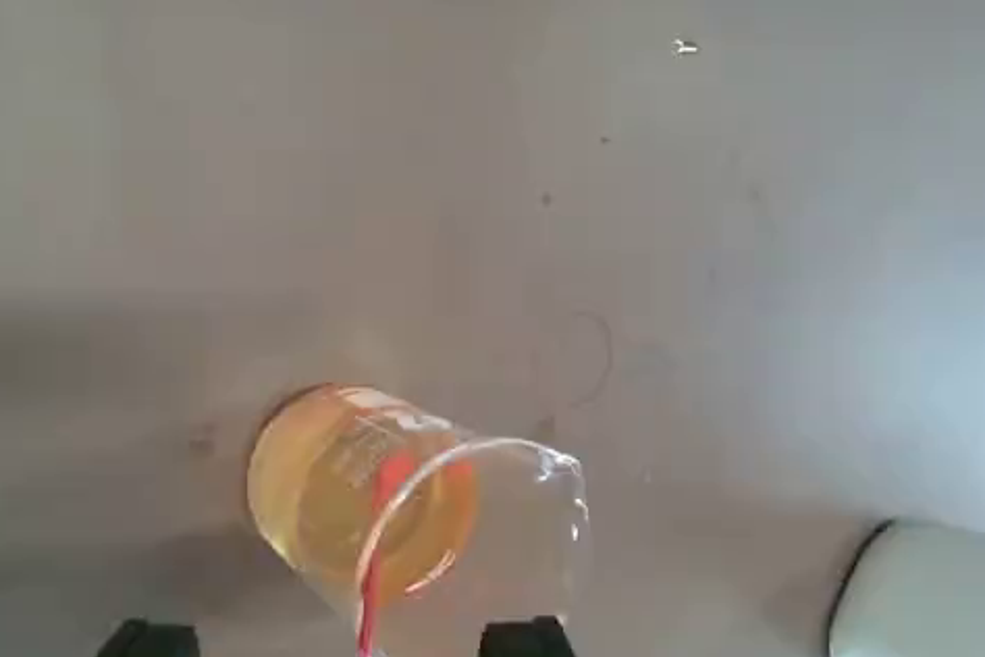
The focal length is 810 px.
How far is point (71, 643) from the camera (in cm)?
26.8
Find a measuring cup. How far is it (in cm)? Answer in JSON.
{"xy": [433, 529], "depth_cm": 28.3}
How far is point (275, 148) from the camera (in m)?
0.26
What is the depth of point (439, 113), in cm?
28.9
